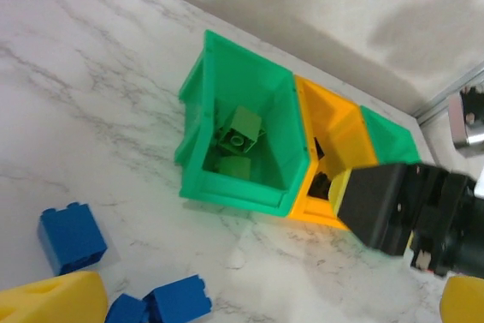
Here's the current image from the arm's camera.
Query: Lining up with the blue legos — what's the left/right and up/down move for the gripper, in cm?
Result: Left: 7.2 cm / down: 12.8 cm.
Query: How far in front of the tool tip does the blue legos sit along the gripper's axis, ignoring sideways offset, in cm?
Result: 10.6 cm.
